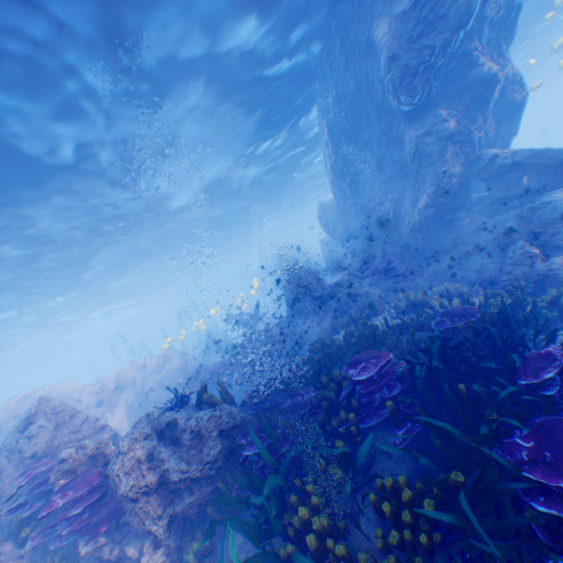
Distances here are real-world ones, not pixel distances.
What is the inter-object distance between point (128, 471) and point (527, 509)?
5.70 m

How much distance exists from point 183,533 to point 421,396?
195 inches

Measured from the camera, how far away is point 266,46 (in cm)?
1065

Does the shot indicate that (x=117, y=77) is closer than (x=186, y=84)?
Yes

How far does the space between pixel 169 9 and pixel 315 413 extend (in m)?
11.2

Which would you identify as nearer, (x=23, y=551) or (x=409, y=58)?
(x=23, y=551)

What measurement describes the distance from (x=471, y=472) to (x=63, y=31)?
12.3 metres

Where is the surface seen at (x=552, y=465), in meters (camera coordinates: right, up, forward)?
(2.99, -2.03, 3.10)

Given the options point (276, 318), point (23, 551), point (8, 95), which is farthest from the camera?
point (276, 318)

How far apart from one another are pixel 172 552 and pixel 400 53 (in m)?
14.1

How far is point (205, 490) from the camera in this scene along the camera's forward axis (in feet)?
16.7

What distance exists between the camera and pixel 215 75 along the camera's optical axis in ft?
35.3

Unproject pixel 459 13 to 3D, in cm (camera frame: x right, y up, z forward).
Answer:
(552, 830, 873)

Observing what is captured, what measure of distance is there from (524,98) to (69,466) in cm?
1958

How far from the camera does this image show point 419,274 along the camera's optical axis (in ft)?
40.3

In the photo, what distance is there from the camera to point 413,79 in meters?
9.46

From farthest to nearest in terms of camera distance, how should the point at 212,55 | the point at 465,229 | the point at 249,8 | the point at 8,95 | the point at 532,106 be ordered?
1. the point at 532,106
2. the point at 465,229
3. the point at 212,55
4. the point at 249,8
5. the point at 8,95

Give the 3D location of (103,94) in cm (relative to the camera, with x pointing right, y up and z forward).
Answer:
(-587, 616, 928)

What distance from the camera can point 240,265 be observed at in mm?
68750

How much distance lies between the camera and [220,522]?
17.6 ft

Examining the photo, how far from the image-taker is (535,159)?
9102 mm

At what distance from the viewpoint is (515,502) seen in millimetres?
3367

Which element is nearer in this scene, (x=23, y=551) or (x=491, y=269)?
(x=23, y=551)
